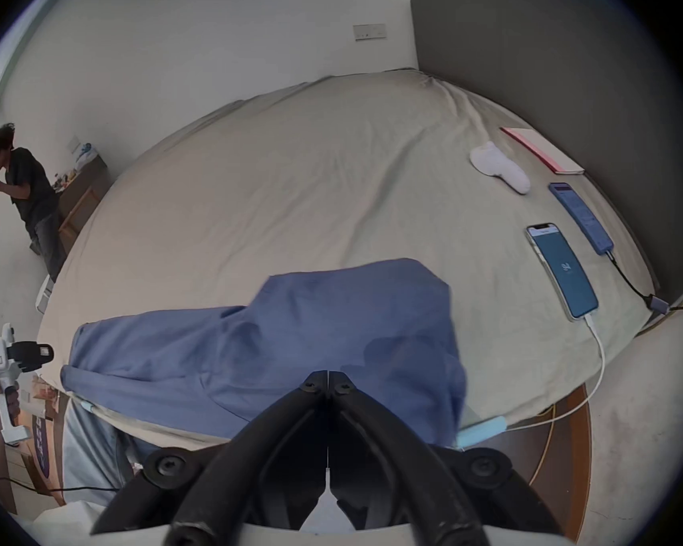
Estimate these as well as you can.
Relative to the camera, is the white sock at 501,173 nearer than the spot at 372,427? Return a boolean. false
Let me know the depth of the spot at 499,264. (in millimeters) 241 millimeters
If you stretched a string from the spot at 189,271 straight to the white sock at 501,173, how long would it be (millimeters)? 559 millimeters
